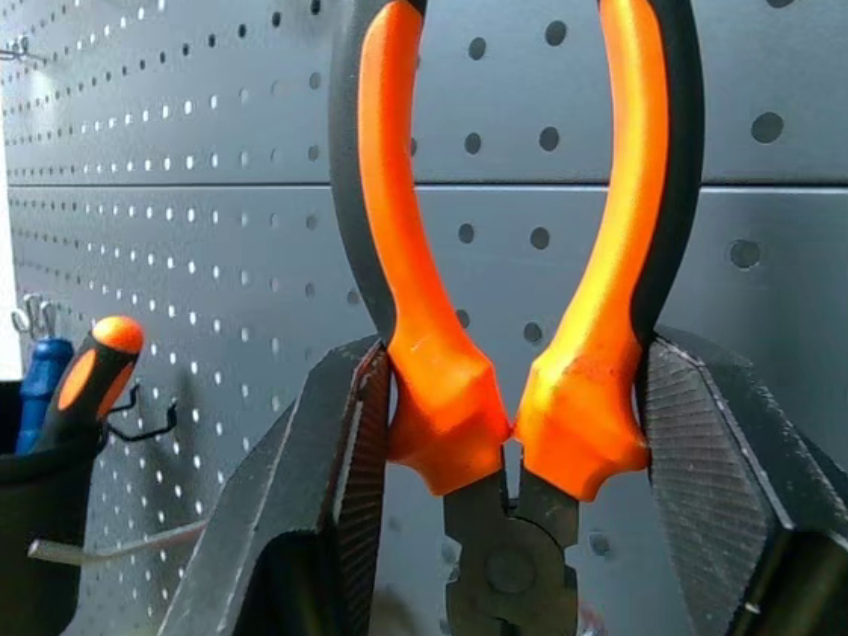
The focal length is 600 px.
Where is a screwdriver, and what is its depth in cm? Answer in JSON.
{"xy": [99, 373], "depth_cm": 27.0}
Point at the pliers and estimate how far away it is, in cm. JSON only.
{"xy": [511, 600], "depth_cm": 9.3}
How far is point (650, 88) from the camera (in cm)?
7.8
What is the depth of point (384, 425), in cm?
8.9
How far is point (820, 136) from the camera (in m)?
0.126
